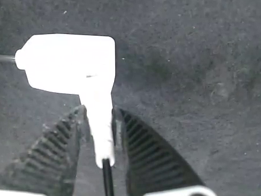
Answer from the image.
### How much distance separates the camera from the white two-prong plug near (98,131)? [cm]
About 12.5 centimeters

### Need the farther of the point at (102,161) and the point at (168,75) from the camera.
The point at (168,75)

### Tell me the distance between the white two-prong plug near (98,131) and the point at (86,126). [cm]
About 0.6 centimeters

